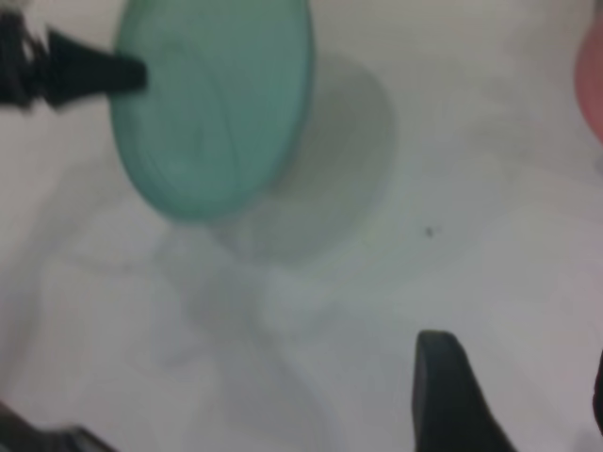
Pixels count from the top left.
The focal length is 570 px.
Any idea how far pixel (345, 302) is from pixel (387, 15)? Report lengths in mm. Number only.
259

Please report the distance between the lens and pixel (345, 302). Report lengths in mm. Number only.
424

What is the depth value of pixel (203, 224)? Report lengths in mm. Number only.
521

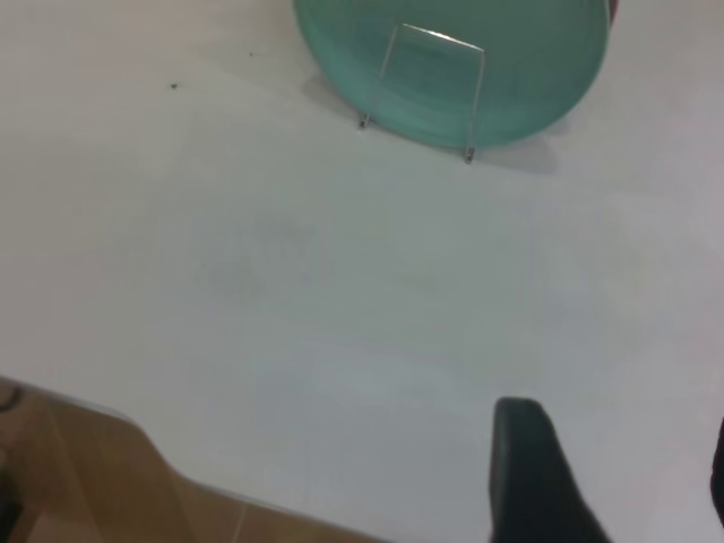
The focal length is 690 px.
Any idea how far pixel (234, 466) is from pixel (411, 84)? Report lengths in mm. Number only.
297

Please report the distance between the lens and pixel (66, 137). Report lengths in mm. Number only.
496

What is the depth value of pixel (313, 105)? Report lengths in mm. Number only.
525

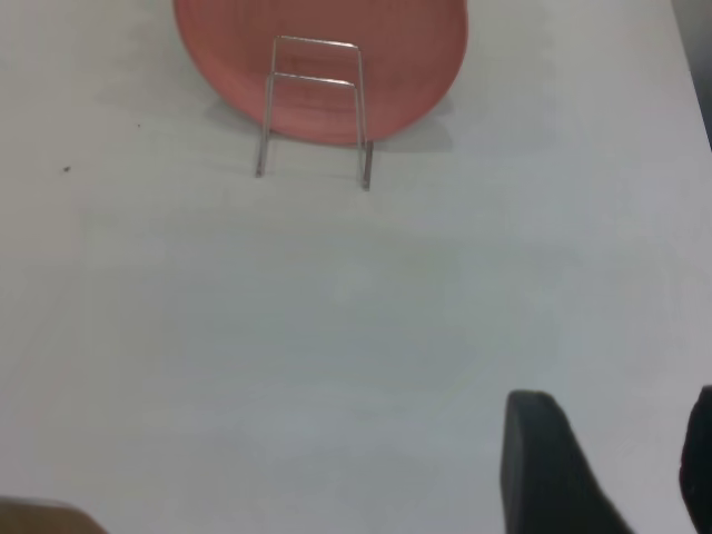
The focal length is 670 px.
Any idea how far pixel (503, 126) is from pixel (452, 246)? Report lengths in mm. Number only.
131

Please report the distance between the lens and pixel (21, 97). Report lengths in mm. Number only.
555

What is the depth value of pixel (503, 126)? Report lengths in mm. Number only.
565

